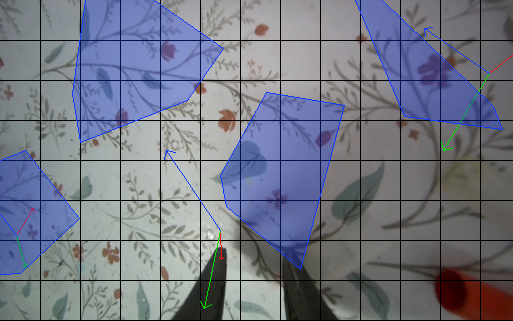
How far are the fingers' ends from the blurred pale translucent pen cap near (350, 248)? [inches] 1.9 inches.
